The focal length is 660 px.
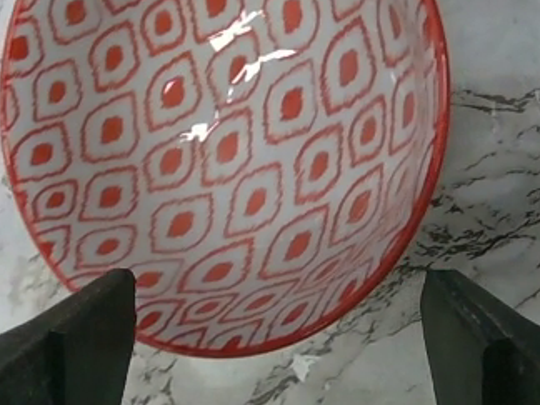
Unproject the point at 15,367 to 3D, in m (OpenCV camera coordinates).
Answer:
(-0.035, 0.023, 0.092)

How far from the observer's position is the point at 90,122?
0.191m

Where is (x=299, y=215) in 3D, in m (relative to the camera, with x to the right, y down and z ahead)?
(0.008, 0.004, 0.187)

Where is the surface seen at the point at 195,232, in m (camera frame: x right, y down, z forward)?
(-0.021, 0.009, 0.194)

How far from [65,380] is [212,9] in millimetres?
120

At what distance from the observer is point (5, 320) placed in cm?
26.1

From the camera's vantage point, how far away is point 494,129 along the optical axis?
17.5 cm

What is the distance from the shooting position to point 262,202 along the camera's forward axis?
0.635ft

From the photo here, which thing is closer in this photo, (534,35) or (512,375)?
(512,375)

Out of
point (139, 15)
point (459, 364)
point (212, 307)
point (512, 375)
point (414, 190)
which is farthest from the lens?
point (139, 15)

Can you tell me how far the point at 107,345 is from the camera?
12.9 centimetres

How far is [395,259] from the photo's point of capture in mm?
132

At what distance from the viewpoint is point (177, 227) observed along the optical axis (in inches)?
7.66

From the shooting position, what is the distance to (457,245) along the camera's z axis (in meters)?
0.182

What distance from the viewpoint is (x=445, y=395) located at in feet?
0.417

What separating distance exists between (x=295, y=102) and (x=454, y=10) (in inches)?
2.00

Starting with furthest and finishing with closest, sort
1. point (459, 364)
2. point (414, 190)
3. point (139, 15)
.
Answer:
1. point (139, 15)
2. point (414, 190)
3. point (459, 364)

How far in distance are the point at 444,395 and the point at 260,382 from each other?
0.309 ft

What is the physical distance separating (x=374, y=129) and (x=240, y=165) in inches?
1.74

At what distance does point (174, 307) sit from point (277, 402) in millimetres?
63

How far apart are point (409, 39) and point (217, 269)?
3.17 inches

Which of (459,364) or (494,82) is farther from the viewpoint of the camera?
(494,82)
